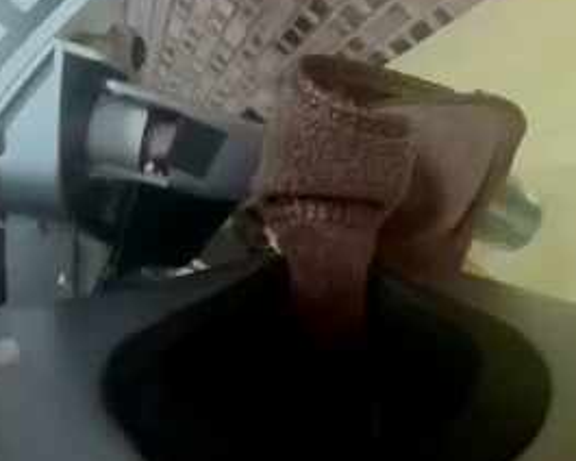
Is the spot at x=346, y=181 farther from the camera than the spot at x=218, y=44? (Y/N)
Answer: N
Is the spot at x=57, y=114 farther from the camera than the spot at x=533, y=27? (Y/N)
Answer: N
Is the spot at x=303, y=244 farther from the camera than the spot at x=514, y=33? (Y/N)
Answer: N
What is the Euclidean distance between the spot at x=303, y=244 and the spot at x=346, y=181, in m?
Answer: Looks like 0.022 m.
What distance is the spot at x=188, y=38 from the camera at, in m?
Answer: 0.904 m or so.
